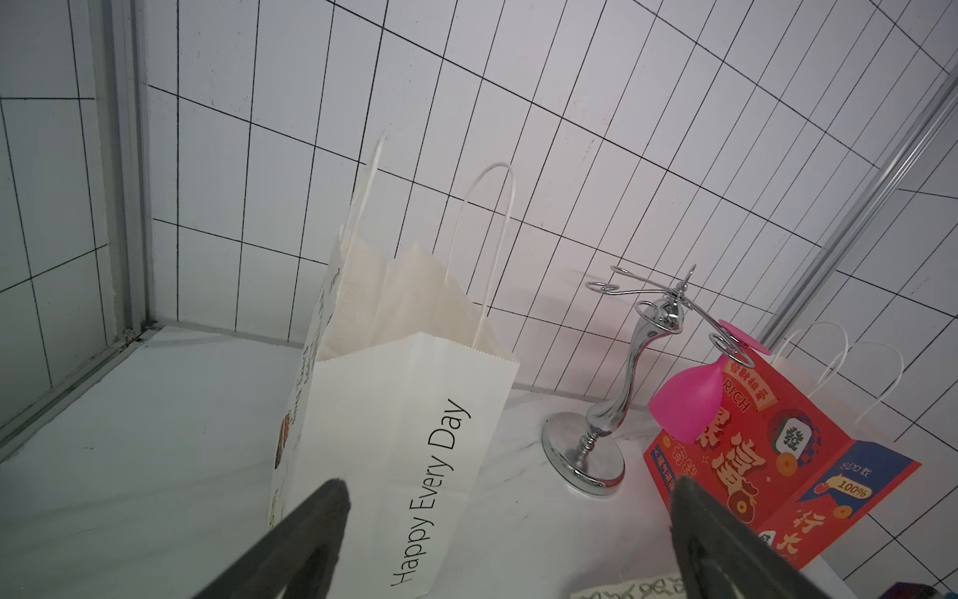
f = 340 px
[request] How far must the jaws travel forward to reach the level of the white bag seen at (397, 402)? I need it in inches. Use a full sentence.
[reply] The along-axis distance from the fingertips to the white bag seen at (397, 402) works out to 3.8 inches.
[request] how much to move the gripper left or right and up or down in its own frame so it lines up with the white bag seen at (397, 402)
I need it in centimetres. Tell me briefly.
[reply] It's 6.1 centimetres left and 5.8 centimetres down.
